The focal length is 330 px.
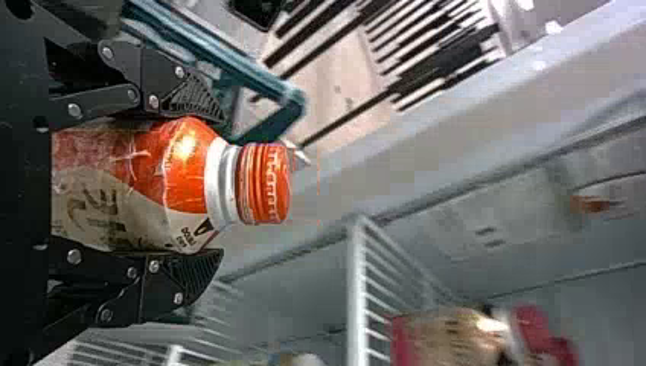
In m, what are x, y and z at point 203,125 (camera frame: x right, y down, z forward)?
(-0.058, -0.026, 0.154)

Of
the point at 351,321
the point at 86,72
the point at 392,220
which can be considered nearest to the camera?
the point at 86,72

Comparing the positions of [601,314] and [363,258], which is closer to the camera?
[363,258]

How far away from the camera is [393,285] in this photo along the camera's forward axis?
1.381ft

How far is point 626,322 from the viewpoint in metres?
0.439

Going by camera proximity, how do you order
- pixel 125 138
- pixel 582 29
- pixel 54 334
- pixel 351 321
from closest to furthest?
pixel 54 334, pixel 125 138, pixel 582 29, pixel 351 321

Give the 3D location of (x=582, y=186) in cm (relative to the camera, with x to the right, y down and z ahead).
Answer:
(25.9, 0.5, 33.3)

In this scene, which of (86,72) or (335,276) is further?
(335,276)

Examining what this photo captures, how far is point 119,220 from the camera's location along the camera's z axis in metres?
0.141

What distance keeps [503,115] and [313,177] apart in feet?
0.611

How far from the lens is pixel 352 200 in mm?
366

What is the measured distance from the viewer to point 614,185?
1.068 feet

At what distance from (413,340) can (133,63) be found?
0.294 metres

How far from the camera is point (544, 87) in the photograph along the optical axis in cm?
25.3

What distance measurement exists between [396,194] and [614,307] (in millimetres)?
373

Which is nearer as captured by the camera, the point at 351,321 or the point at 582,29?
the point at 582,29

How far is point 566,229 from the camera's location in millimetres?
392

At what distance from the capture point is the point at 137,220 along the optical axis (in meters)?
0.139

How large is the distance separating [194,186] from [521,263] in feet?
1.528

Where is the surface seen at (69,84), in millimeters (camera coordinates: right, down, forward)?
(-91, -34, 115)

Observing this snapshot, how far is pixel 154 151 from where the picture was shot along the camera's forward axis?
135mm

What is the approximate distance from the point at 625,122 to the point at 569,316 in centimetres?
33.8

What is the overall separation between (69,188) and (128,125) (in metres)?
0.037
